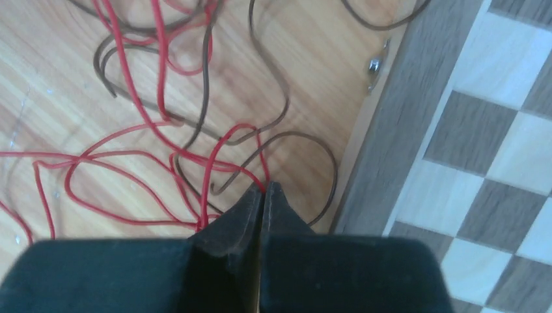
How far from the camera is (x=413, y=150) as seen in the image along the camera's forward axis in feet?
0.40

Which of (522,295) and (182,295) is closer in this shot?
(182,295)

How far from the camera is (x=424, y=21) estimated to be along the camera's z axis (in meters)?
0.11

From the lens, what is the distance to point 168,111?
14.4 centimetres

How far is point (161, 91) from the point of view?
5.58 inches

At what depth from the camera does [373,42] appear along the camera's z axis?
0.13m

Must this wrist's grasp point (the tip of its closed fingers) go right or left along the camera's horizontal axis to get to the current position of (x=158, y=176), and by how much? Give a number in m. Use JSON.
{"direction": "left", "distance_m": 0.057}

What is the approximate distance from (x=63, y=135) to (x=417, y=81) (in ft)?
0.58

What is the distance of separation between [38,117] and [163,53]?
7.6 centimetres

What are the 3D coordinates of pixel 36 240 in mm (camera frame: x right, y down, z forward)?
(-140, 50, 163)

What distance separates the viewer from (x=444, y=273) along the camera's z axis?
135mm

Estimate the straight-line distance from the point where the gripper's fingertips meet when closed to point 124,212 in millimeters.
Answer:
81

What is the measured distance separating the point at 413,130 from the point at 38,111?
18.6 cm

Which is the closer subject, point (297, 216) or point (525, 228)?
point (297, 216)

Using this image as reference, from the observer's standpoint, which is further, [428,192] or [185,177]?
[185,177]

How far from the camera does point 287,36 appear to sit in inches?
5.28

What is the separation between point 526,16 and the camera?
0.354ft

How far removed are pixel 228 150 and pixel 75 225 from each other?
0.333ft

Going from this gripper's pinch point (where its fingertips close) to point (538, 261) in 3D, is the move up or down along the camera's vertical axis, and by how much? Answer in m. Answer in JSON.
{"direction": "down", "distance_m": 0.033}

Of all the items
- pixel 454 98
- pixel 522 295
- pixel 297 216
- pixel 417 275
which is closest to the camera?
pixel 417 275

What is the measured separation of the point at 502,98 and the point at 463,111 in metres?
0.02

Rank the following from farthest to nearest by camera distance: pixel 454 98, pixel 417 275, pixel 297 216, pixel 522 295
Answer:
1. pixel 522 295
2. pixel 454 98
3. pixel 297 216
4. pixel 417 275

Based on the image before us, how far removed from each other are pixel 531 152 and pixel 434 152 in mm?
42

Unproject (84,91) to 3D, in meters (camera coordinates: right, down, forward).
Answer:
(-0.097, -0.032, 0.142)

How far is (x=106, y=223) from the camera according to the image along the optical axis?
0.16 meters

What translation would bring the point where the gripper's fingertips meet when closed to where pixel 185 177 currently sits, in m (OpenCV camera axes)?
(-0.042, -0.006, 0.003)

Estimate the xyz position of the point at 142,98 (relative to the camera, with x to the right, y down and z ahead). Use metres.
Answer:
(-0.067, -0.029, 0.143)
